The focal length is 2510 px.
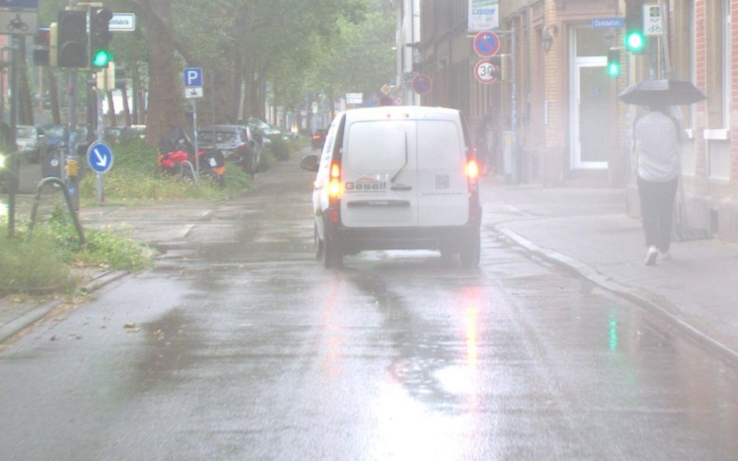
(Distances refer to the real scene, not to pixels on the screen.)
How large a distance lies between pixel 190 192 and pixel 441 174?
96.7 ft

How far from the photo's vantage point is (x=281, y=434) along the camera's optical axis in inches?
484

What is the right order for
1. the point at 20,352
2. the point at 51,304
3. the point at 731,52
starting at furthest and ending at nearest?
the point at 731,52 > the point at 51,304 > the point at 20,352

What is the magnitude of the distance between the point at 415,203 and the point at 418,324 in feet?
4.27

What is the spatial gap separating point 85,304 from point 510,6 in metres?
44.9

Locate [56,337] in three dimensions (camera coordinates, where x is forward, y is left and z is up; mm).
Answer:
(17861, 2216, -750)

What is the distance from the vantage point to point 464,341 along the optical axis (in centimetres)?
2725

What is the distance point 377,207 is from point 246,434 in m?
14.8

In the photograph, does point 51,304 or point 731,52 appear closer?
point 51,304

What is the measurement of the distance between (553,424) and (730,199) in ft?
57.2

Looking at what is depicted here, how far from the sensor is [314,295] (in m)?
22.4

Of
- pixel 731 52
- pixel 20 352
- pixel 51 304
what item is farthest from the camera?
pixel 731 52

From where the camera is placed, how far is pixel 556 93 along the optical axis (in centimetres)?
5509

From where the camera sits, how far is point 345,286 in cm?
2379

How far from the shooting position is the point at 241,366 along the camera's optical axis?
15.6 m

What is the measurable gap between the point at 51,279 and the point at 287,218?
6.10 metres

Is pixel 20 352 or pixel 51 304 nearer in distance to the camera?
pixel 20 352

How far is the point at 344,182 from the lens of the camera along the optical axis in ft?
91.0

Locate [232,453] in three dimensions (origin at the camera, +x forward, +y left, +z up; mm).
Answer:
(11653, 632, -1027)

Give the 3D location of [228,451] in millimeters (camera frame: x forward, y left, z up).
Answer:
(11857, 663, -1035)

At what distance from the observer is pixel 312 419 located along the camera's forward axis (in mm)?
12870

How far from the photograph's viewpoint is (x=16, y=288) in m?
21.0
